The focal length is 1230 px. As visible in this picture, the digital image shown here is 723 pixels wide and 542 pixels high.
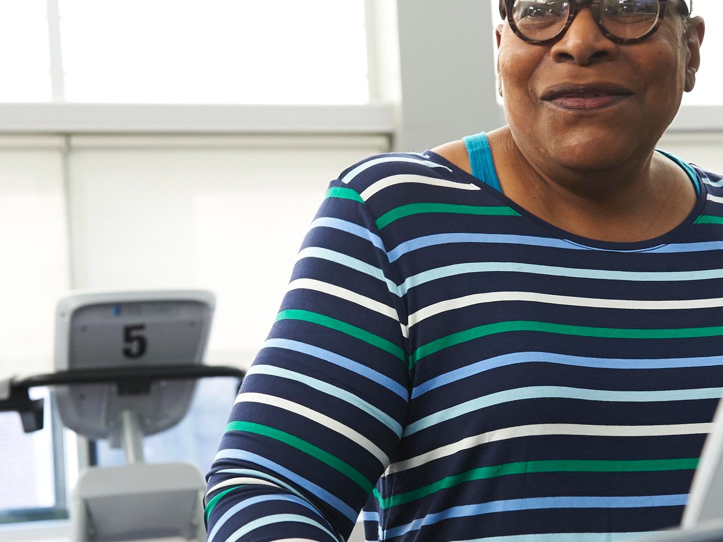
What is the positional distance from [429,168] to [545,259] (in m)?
0.11

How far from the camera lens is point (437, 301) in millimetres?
836

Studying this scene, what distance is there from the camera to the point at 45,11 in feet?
14.4

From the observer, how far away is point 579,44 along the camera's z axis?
92cm

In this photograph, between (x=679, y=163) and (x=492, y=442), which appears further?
(x=679, y=163)

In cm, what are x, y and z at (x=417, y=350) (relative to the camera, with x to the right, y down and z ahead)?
(4, 5, 83)

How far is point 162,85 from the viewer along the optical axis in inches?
176

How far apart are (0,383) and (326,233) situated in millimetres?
2143

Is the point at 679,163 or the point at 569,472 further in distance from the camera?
the point at 679,163

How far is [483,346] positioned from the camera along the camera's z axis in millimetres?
829

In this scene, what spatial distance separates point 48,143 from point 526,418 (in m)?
3.68

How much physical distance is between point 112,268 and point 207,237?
0.35m

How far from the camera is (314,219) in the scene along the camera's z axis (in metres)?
0.85

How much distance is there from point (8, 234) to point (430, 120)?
60.1 inches

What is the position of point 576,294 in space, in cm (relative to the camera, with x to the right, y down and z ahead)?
(15, 2, 86)

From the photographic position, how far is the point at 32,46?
4.36 metres

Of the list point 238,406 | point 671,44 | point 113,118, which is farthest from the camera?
point 113,118

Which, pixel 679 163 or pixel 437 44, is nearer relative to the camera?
pixel 679 163

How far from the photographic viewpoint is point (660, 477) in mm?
850

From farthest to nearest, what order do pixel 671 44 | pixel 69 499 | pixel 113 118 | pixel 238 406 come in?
pixel 113 118
pixel 69 499
pixel 671 44
pixel 238 406

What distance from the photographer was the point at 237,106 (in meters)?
4.39

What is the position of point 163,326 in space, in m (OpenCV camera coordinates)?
(-0.45, 0.13, 2.78)

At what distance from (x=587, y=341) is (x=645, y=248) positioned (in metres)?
0.11
